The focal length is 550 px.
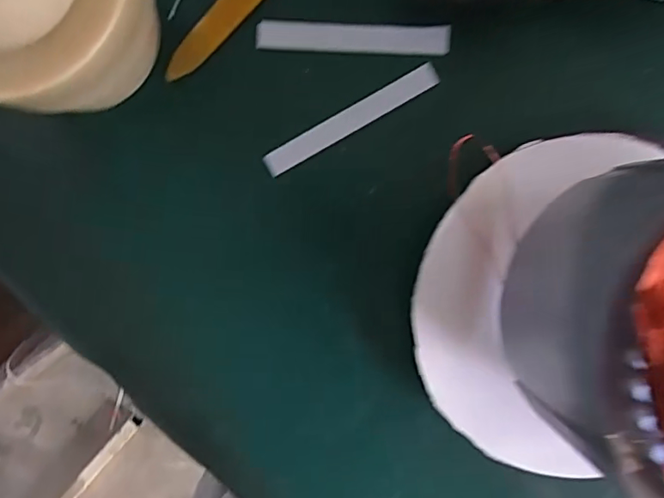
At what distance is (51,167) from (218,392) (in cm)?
17.2

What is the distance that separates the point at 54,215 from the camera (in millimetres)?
328

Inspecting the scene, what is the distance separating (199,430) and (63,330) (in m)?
0.107

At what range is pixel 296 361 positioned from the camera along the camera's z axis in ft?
1.090

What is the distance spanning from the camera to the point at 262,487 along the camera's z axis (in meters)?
0.335

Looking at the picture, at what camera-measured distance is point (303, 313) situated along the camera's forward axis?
331 millimetres

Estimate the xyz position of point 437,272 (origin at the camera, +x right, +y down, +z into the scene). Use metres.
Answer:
(0.059, 0.013, 0.311)

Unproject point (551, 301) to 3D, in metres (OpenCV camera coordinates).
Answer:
(0.110, 0.027, 0.281)

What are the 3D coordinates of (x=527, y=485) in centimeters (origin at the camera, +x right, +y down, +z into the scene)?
(11.7, 14.2, 33.5)

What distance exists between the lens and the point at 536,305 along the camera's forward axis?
28.7 cm

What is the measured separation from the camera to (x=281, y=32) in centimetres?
32.1

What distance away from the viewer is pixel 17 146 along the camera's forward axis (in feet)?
1.038

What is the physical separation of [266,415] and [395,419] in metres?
0.078

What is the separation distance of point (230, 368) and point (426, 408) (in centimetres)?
12.0

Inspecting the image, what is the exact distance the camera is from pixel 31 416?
108.6cm

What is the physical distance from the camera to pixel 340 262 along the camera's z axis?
12.98 inches

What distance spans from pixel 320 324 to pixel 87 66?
0.618ft

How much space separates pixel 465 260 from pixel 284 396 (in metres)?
0.135
